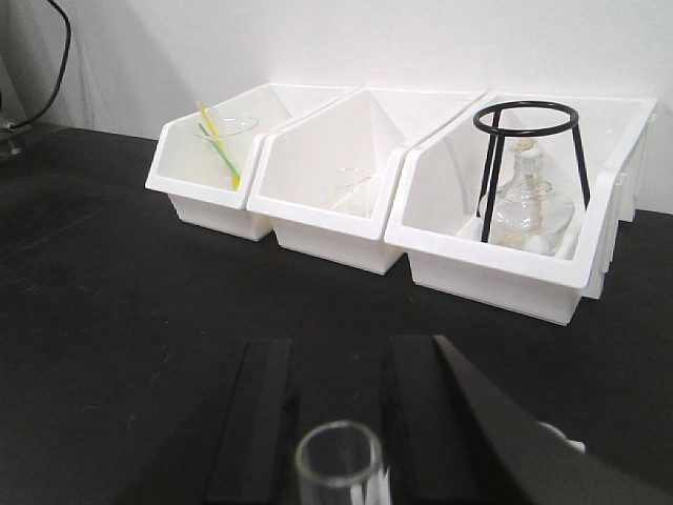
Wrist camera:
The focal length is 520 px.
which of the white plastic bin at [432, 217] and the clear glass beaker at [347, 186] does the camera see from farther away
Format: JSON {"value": "clear glass beaker"}
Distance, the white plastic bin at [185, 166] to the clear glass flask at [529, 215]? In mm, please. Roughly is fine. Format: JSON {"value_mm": 388}
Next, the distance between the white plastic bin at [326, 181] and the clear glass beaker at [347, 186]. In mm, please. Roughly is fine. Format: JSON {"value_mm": 41}
